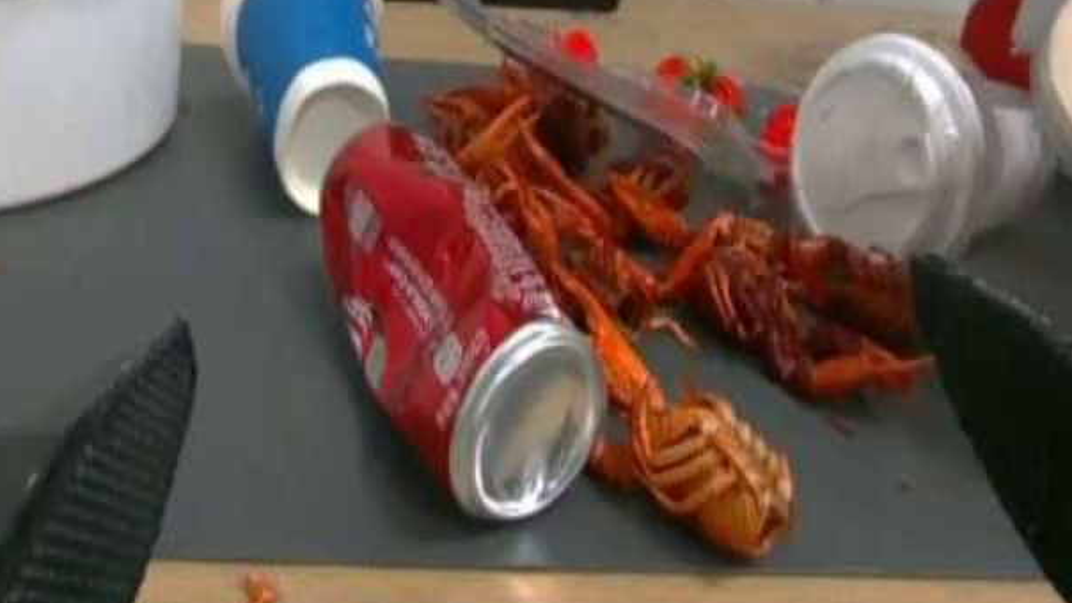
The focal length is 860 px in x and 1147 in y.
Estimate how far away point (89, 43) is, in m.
0.39
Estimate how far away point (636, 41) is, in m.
0.71
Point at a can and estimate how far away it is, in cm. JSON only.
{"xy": [472, 359], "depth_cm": 25.7}
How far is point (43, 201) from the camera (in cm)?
41.4
